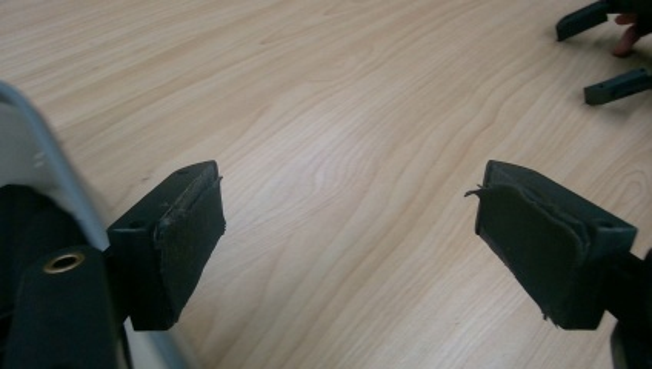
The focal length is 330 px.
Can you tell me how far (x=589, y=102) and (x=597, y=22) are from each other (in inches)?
3.68

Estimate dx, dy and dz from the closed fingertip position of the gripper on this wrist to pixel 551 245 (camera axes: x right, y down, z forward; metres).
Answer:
(0.040, 0.012, -0.038)

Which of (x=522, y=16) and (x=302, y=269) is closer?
(x=302, y=269)

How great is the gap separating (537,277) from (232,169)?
7.80 inches

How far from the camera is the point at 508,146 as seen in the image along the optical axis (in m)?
0.271

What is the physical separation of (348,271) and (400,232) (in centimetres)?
4.5

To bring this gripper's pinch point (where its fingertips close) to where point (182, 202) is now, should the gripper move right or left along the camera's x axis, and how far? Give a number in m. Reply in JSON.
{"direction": "left", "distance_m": 0.044}

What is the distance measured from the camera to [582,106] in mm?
306

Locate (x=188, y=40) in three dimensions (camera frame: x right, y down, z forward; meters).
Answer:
(-0.123, -0.129, 0.296)

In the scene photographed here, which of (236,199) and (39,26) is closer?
(236,199)

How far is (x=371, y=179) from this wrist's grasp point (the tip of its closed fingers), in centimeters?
13.4

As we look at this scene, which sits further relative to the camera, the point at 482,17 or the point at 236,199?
the point at 482,17

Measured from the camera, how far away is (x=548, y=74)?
1.067 ft

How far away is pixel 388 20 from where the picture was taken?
33.8cm

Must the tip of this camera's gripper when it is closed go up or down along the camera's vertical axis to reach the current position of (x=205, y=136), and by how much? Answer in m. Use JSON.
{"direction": "up", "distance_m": 0.038}

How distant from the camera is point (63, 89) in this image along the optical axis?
0.838 ft

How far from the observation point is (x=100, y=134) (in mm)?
239

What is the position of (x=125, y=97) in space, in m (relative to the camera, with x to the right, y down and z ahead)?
(-0.157, -0.068, 0.258)

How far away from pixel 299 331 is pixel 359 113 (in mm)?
171

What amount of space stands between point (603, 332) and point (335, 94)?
9.74 inches

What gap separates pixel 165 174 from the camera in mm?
229

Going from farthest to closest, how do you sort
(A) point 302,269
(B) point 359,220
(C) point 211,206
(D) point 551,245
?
(B) point 359,220 → (A) point 302,269 → (C) point 211,206 → (D) point 551,245

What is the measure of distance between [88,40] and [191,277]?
30.3 cm

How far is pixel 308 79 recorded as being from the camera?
287 millimetres

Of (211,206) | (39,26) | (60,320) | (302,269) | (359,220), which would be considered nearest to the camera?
(60,320)

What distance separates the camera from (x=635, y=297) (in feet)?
0.201

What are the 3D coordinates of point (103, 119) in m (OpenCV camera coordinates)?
(-0.165, -0.049, 0.246)
